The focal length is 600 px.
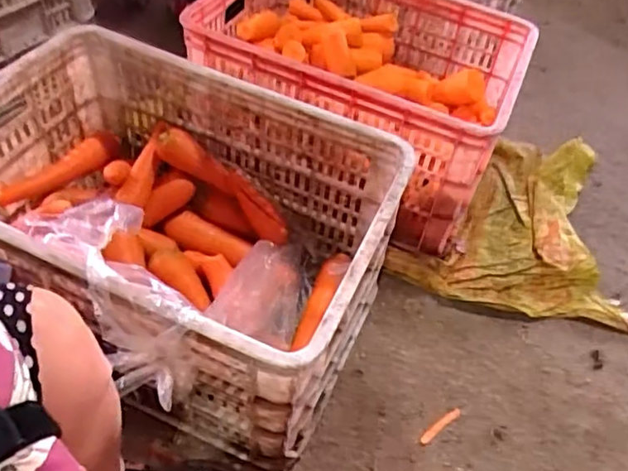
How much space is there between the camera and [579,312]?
93.1 centimetres

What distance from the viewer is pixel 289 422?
652 mm

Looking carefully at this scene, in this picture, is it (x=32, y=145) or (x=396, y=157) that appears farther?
(x=32, y=145)

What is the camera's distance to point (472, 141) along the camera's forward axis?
31.42 inches

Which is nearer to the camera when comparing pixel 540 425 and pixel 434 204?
pixel 540 425

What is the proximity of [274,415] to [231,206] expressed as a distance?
337 mm

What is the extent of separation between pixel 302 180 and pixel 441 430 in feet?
1.297

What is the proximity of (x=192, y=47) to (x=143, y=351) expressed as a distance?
0.496 m

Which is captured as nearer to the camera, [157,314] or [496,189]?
[157,314]

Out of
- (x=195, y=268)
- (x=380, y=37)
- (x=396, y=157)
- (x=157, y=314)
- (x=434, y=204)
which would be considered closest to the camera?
(x=157, y=314)

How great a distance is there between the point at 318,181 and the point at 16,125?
398 mm

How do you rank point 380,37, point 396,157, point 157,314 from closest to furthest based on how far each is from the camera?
point 157,314
point 396,157
point 380,37

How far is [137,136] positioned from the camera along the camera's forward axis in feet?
3.056

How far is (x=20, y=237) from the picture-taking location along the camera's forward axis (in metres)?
0.593

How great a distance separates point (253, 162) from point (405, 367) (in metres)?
0.368

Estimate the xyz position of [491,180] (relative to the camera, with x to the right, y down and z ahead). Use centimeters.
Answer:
(32.2, -10.1, 106.1)

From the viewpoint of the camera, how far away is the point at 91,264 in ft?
1.887

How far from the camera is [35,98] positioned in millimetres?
793

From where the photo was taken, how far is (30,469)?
0.268 metres

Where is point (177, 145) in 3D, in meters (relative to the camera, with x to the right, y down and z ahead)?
(-0.188, -0.126, 0.837)

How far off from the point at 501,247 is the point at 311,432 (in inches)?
17.31

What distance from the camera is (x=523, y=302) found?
3.021ft

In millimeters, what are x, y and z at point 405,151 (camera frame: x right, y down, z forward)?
(112, -101, 711)
